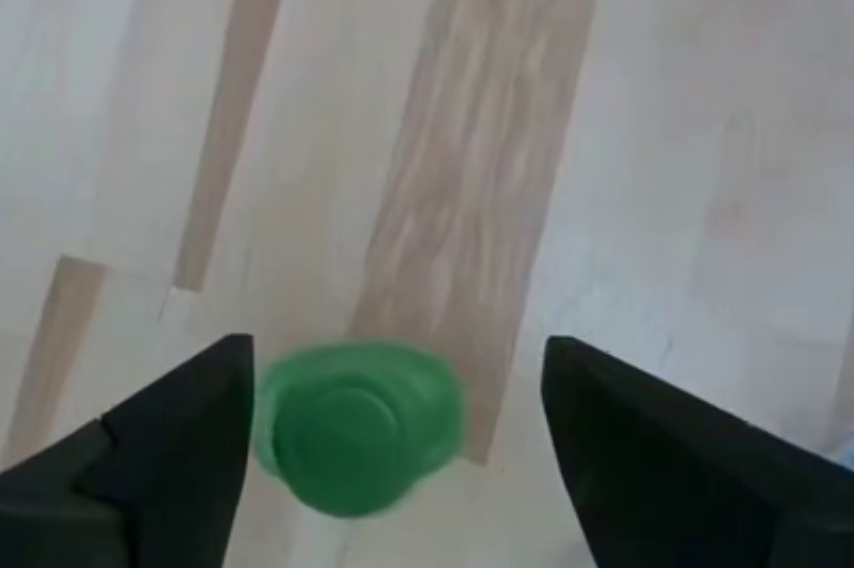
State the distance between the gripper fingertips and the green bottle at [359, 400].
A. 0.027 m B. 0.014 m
B
